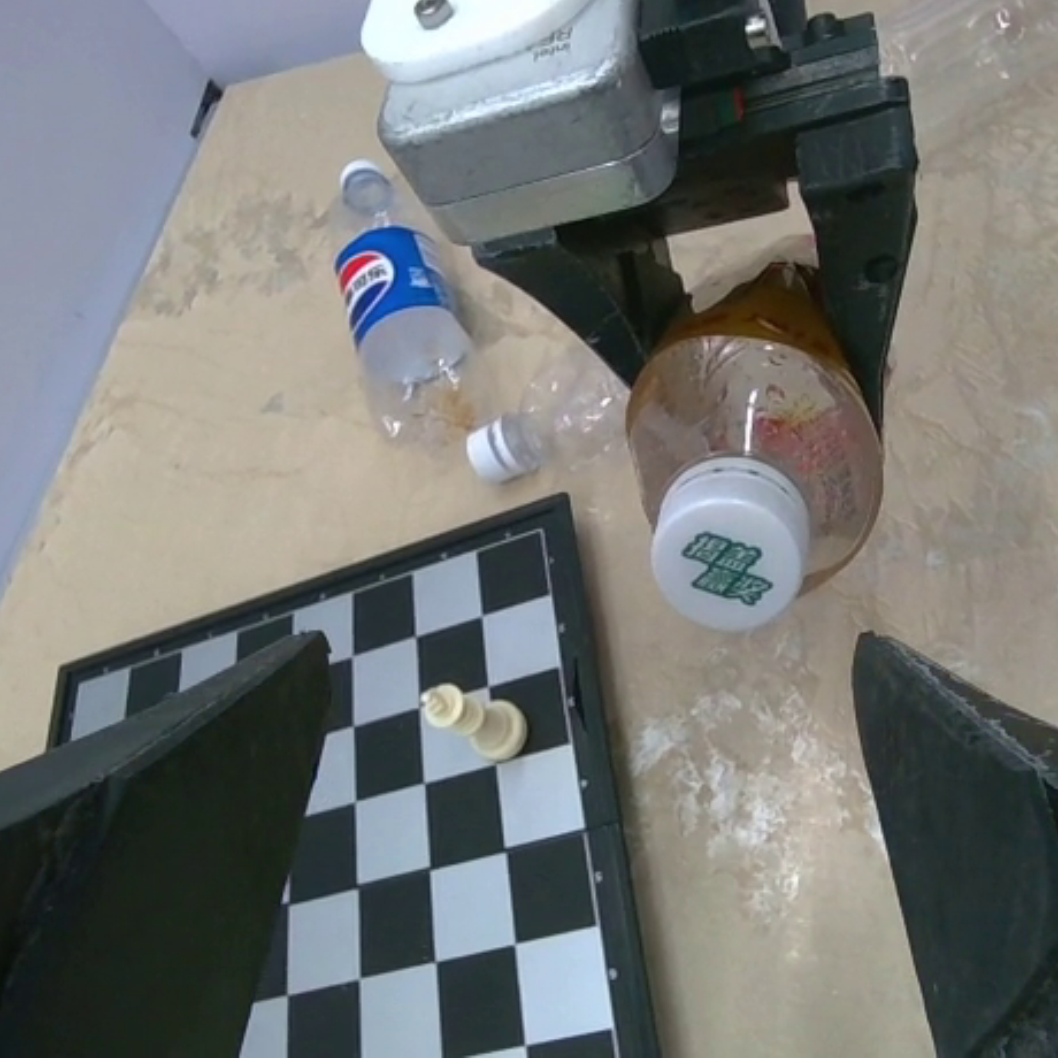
If you cut the photo vertically between the blue-labelled bottle near 417,350 and the cap near 732,530, would the cap near 732,530 be on the left-hand piece?
[a] no
[b] yes
a
Does the blue-labelled bottle near 417,350 sit sideways between the cap near 732,530 and the image's left edge?
[a] no
[b] yes
b
Suppose a laser rangefinder on the camera measures both. Which reflection returns later, the cap near 732,530 or the blue-labelled bottle near 417,350?
[a] the cap
[b] the blue-labelled bottle
b
